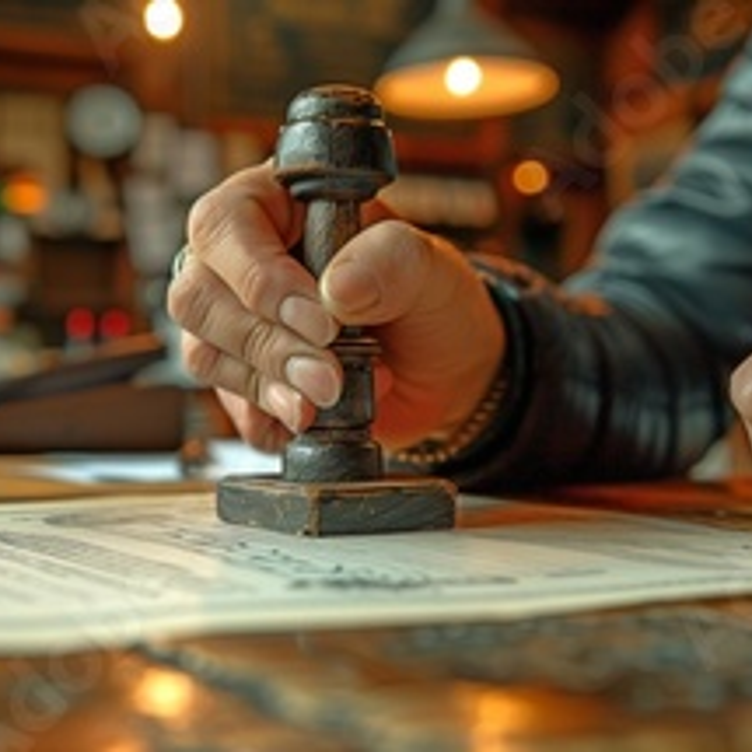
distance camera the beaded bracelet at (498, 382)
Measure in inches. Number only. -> 23.7
